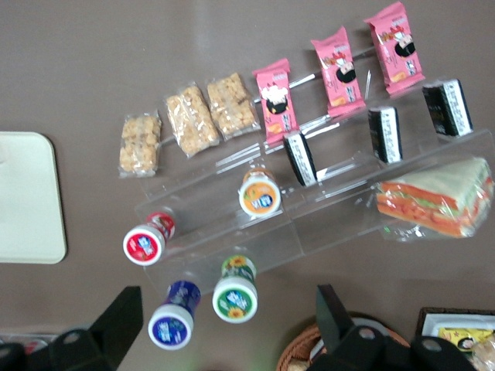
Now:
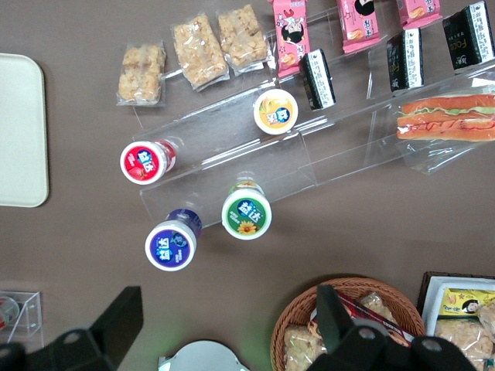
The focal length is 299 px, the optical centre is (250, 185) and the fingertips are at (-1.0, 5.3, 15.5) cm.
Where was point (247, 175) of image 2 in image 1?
[239, 248]
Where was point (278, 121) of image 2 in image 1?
[262, 206]
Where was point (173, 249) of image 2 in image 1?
[173, 332]
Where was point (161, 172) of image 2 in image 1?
[160, 253]
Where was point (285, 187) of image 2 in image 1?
[274, 258]
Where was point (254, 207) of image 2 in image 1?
[240, 296]
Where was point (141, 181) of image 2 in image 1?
[143, 262]
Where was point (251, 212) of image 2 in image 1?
[238, 300]
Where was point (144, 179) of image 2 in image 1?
[145, 260]
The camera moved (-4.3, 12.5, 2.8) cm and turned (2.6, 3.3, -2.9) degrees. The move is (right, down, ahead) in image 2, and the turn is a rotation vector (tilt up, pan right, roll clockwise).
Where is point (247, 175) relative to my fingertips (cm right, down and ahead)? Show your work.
Match in image 1: (239, 248)
Lens distortion: small
Without the rotation = (239, 248) rotated by (-2.6, -3.3, 2.9) degrees = (218, 262)
Parallax in y = 262 − 175 = 87 px
Pixels from centre = 262 − 185 = 77 px
Depth = (focal length × move down − pixels from centre × move ahead) / parallax = (299 × 12.5 − 77 × 2.8) / 87 = (3737.5 − 215.6) / 87 = 3521.9 / 87 = 40.5 cm
Right of the camera = (x − centre x) × depth / focal length = (247 − 250) × 40.5 / 299 = -0.4 cm
Down from the camera = (y − centre y) × depth / focal length = (175 − 185) × 40.5 / 299 = -1.4 cm
Offset = (right, down, depth) − fingertips = (-0.4, -1.4, 40.5) − (-1.0, 5.3, 15.5) = (0.6, -6.7, 25.0) cm
Between the fingers? no
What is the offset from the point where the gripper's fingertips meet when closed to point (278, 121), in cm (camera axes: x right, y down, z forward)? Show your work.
Match in image 1: (262, 206)
Lens distortion: small
Without the rotation = (262, 206) rotated by (-2.6, -3.3, 2.9) degrees = (243, 220)
Parallax in y = 220 − 121 = 99 px
Pixels from centre = 220 − 185 = 35 px
Depth = (focal length × move down − pixels from centre × move ahead) / parallax = (299 × 12.5 − 35 × 2.8) / 99 = (3737.5 − 98) / 99 = 3639.5 / 99 = 36.8 cm
Right of the camera = (x − centre x) × depth / focal length = (278 − 250) × 36.8 / 299 = 3.4 cm
Down from the camera = (y − centre y) × depth / focal length = (121 − 185) × 36.8 / 299 = -7.9 cm
Offset = (right, down, depth) − fingertips = (3.4, -7.9, 36.8) − (-1.0, 5.3, 15.5) = (4.4, -13.2, 21.3) cm
Between the fingers? no
